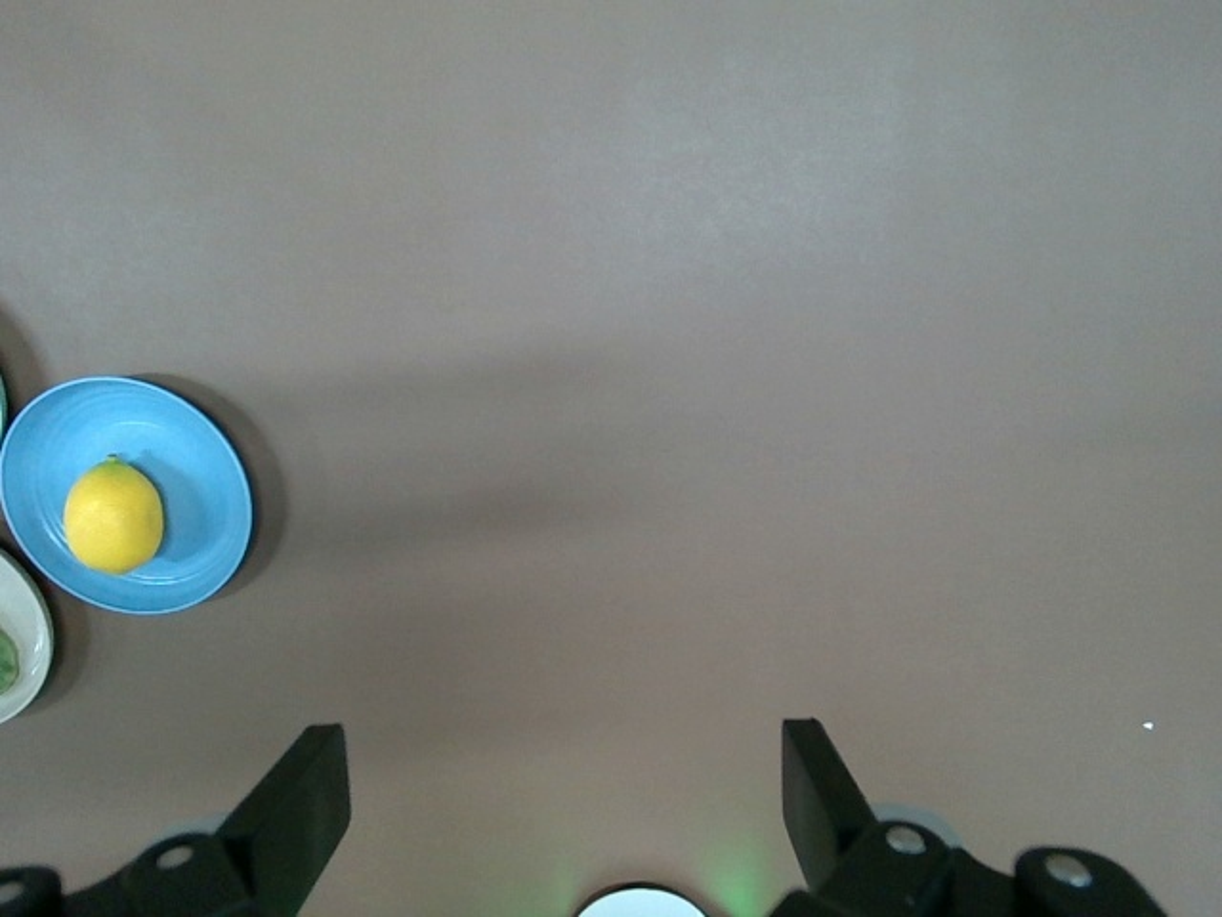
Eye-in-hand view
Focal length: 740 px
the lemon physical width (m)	0.077
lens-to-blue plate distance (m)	0.592
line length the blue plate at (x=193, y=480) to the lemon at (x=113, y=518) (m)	0.062
